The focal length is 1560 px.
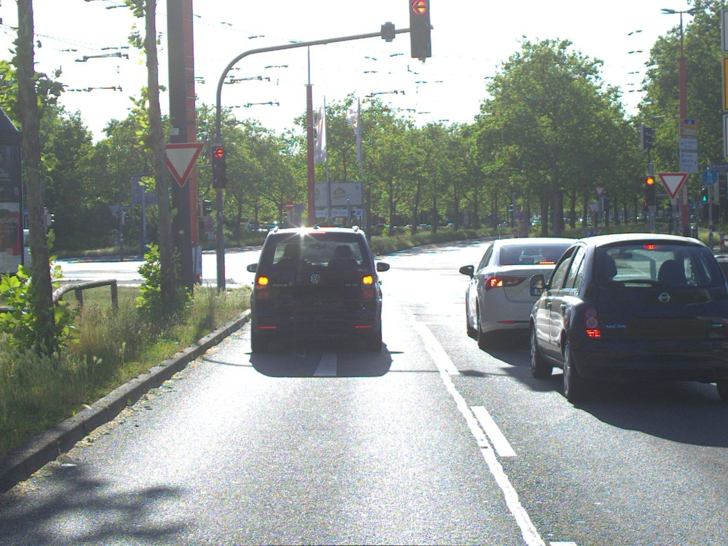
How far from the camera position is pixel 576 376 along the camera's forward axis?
14317 mm

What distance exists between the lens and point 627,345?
13.7 meters

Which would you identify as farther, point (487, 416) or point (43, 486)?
point (487, 416)

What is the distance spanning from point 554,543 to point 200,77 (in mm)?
45234

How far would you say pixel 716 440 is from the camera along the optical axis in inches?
460

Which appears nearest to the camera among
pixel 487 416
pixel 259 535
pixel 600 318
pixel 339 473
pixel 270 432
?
pixel 259 535

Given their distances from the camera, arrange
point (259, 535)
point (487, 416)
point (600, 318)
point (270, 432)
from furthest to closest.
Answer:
point (600, 318), point (487, 416), point (270, 432), point (259, 535)

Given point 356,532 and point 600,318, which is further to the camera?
point 600,318

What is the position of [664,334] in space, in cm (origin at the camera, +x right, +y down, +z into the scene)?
(265, 54, 1379)

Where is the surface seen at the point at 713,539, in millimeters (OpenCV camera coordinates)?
(1780, 1346, 7953)

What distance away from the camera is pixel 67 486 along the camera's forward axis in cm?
949

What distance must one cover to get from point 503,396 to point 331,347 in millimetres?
6578

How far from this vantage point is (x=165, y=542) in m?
7.78

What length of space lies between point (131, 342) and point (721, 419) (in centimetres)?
768

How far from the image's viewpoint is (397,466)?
10.3 m

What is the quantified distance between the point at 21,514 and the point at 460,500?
2.50 m

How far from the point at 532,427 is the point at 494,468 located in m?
2.14

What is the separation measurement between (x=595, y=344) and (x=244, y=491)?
5.35m

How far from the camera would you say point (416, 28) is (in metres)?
29.0

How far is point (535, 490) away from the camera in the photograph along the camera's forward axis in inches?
368

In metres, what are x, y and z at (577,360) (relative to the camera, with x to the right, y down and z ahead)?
(1.95, 0.79, 14.26)

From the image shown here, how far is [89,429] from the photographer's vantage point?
11.2 m

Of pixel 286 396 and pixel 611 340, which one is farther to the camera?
pixel 286 396
